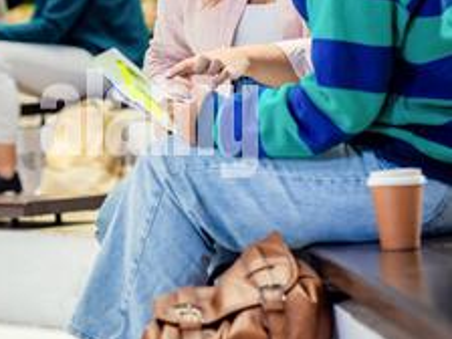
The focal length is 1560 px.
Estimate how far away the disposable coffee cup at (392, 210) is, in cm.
245.1
